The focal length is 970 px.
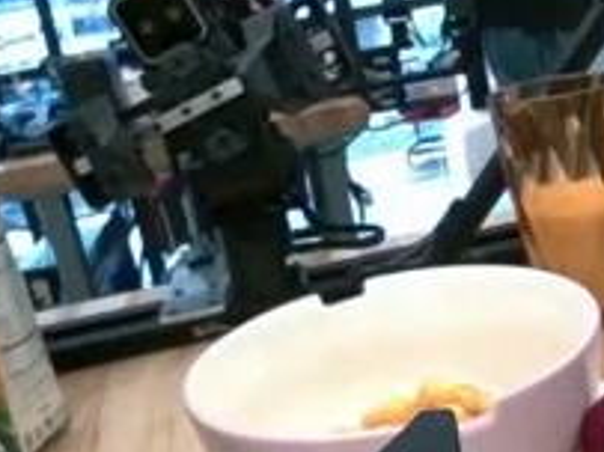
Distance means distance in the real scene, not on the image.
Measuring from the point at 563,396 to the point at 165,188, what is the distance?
0.388 m

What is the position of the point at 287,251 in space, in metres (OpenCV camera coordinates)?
(-0.009, 0.020, 0.761)

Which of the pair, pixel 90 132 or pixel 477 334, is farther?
pixel 90 132

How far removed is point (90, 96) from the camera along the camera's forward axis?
596 millimetres

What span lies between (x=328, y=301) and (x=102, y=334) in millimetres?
336

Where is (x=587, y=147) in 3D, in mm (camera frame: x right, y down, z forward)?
(181, -50, 596)

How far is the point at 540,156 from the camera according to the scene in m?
0.607

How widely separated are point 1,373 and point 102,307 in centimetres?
28.1

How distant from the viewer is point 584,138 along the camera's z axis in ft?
1.950

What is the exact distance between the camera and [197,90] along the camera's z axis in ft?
1.988

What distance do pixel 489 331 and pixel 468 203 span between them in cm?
30.9

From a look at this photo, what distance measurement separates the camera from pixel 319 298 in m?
0.506

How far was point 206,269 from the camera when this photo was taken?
2.832 feet

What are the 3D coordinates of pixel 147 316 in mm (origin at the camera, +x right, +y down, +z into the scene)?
(-123, 76, 815)

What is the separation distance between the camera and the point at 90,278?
1999 mm

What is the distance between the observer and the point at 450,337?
19.27 inches

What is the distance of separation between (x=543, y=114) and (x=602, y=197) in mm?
67

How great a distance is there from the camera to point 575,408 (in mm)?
371

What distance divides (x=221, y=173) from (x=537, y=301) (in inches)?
12.99
